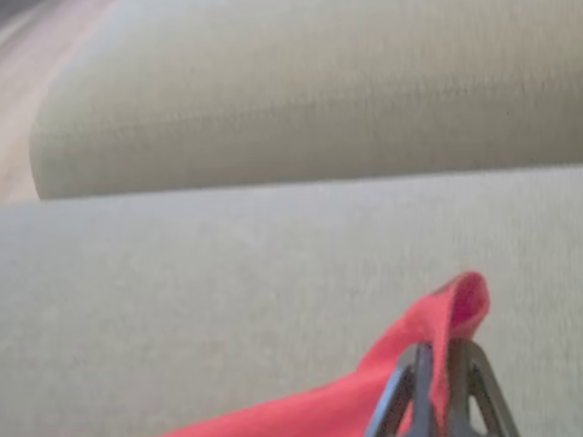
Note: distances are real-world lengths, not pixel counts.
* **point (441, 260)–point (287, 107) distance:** 26.4 centimetres.
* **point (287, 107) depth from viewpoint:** 47.8 centimetres.
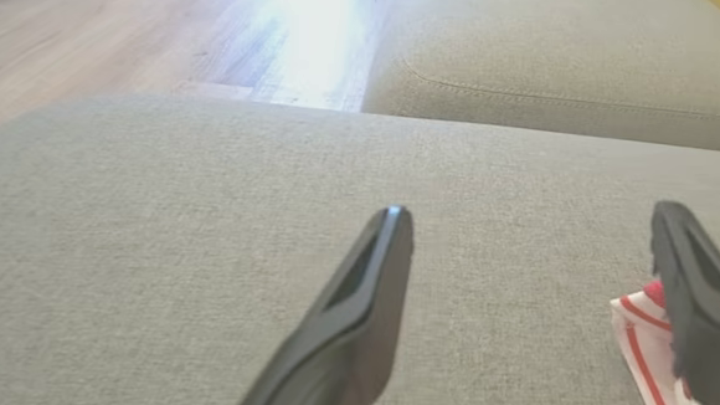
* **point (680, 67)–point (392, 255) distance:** 64.4 centimetres.
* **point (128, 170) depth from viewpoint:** 37.3 centimetres.
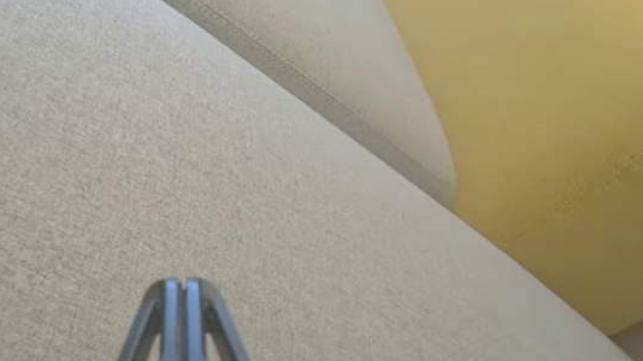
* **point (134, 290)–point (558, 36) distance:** 85.9 centimetres.
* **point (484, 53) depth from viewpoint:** 103.0 centimetres.
